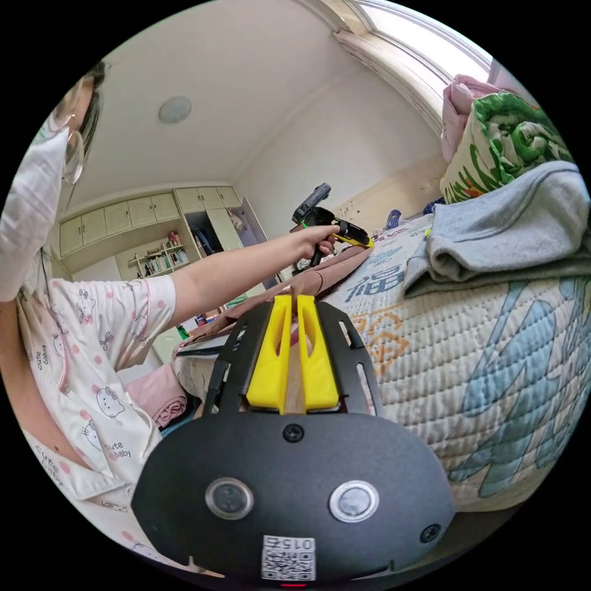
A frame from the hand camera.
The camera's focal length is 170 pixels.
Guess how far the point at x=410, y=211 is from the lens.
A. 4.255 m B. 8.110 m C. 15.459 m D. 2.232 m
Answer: D.
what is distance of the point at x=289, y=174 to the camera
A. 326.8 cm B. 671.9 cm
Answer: A.
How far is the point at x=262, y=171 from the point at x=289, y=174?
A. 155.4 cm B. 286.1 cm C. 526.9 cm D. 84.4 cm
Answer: D.
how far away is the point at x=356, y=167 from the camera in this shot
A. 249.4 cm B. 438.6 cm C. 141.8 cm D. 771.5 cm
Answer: A.
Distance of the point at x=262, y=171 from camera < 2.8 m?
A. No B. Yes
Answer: A.
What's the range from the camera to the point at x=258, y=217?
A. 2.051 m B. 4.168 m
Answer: B.
